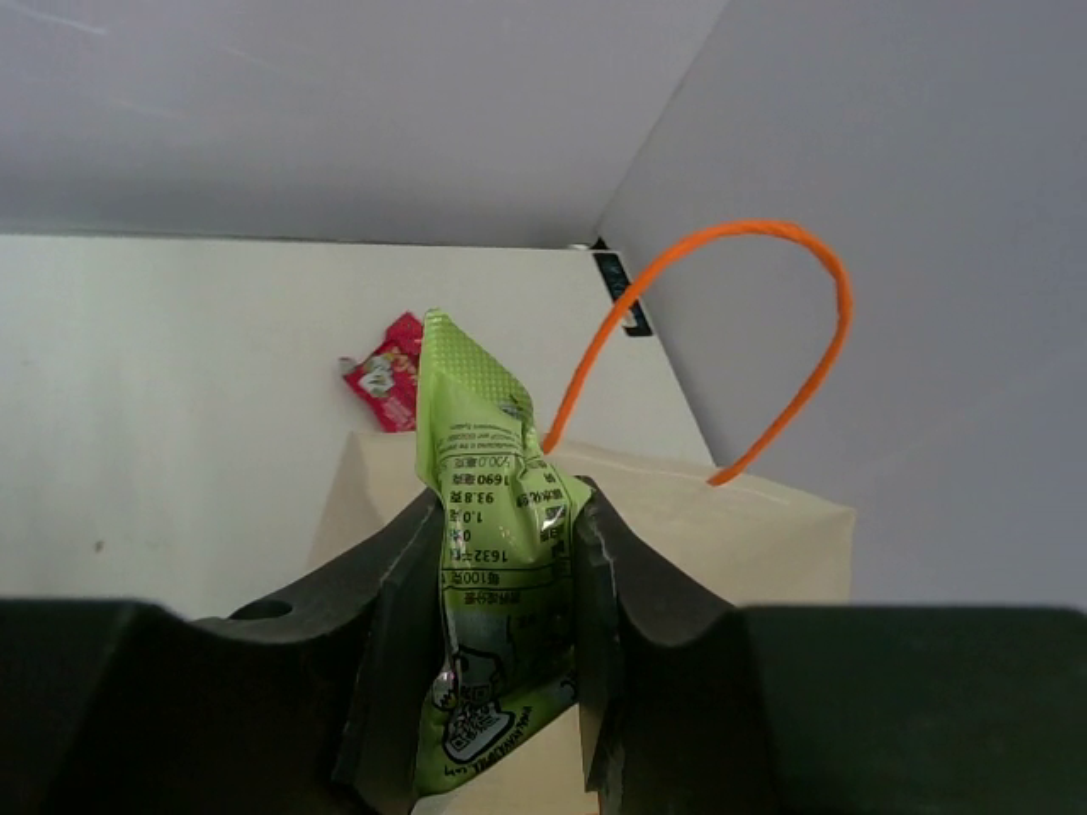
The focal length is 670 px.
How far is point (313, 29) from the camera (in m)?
0.466
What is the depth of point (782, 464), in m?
0.577
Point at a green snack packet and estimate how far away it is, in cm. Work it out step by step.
Position in the image: (491, 579)
Opposite edges: (500, 760), (504, 368)
Size in pixels = √((504 - 500)² + (760 - 368)²) = 392 px
True size ≈ 7.1 cm
Depth = focal length × true size / size in pixels = 670 × 7.1 / 392 = 12.1 cm
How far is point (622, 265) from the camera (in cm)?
72.5
